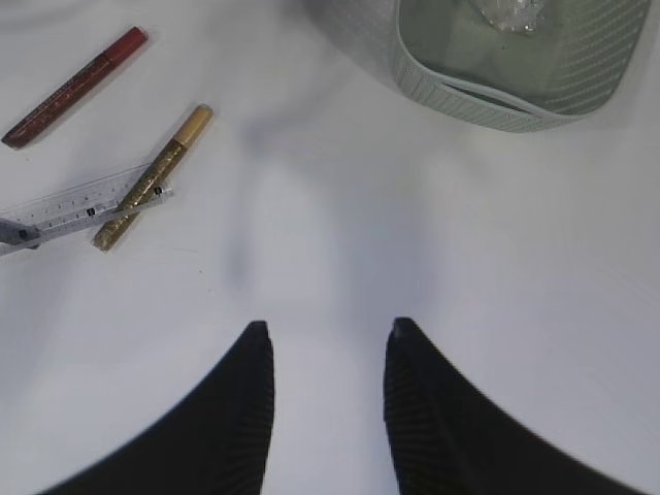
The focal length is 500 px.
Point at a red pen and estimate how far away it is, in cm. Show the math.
Location: (75, 87)
Edge pixels: (8, 145), (142, 30)
Size in pixels = √((142 - 8)² + (145 - 30)²) = 177 px
True size ≈ 13.1 cm
Depth = focal length × true size / size in pixels = 500 × 13.1 / 177 = 37.0 cm
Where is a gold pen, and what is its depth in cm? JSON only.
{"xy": [153, 175], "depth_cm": 37.7}
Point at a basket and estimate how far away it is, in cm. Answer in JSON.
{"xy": [495, 93], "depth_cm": 30.6}
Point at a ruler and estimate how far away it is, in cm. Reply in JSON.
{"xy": [77, 206], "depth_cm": 38.2}
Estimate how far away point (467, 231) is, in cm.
39.5
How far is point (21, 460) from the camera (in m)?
0.37
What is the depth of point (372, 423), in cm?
38.2
